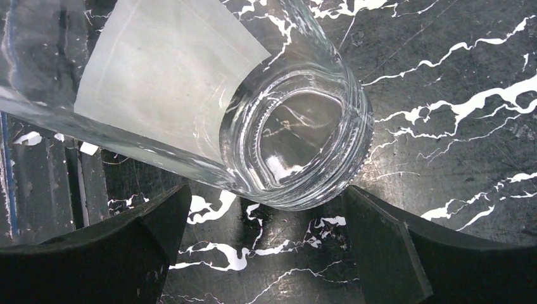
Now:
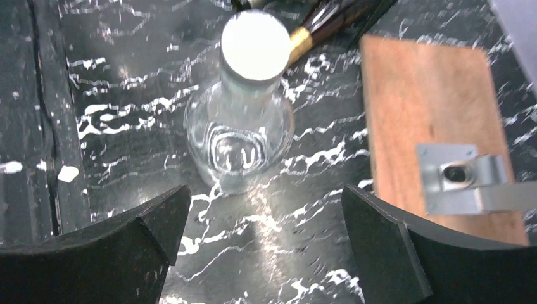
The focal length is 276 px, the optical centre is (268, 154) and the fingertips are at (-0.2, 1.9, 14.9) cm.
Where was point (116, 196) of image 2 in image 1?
[134, 178]
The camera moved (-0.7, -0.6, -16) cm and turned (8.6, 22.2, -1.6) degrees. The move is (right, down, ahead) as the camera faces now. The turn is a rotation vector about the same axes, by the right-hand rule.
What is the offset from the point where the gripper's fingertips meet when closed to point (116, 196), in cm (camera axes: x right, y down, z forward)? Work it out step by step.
Same point in image 1: (134, 178)
Lens distortion: small
With the camera's turn undone = (134, 178) rotated by (-8.6, -22.2, 1.6) degrees = (-49, 230)
Parallax in x = -49 − 116 = -165 px
Pixels from centre = -49 − 268 = -317 px
Depth = (focal length × move right − pixels from centre × move ahead) / parallax = (276 × (-0.7) − (-317) × (-16)) / (-165) = (-193.2 − 5072) / (-165) = -5265.2 / (-165) = 31.9 cm
Right of the camera ≈ -17.8 cm
Down from the camera ≈ 4.8 cm
From the fingertips = (right, down, depth) − fingertips = (-17.8, 4.8, 31.9) − (-0.2, 1.9, 14.9) = (-17.6, 2.9, 17.0) cm
Between the fingers? no
